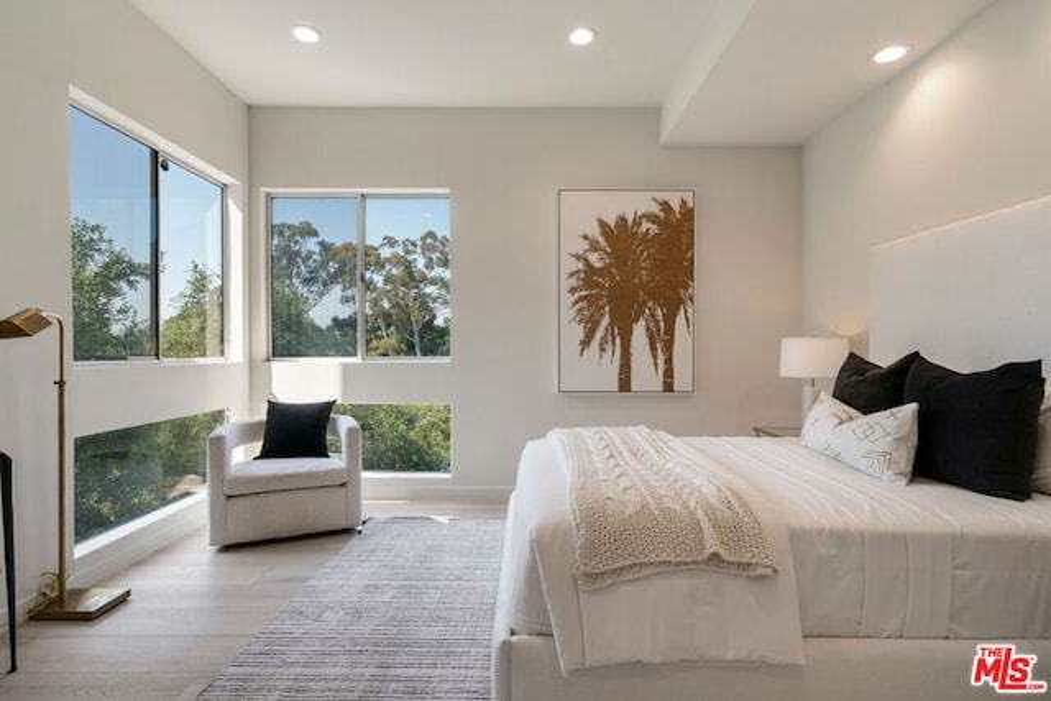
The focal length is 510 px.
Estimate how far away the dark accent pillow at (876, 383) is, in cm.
227.2
